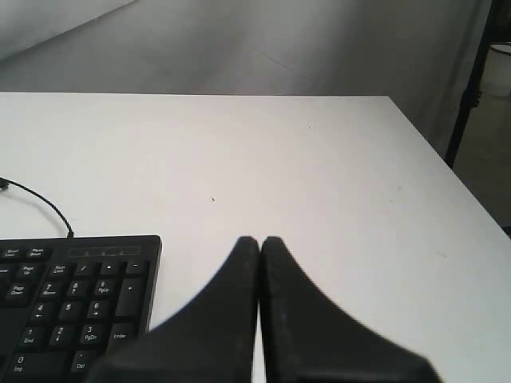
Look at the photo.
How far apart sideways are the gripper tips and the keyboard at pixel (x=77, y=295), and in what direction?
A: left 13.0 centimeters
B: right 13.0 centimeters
A
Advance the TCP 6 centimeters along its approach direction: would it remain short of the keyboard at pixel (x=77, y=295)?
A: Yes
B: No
A
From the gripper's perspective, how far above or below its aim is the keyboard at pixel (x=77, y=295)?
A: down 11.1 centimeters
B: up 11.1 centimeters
A
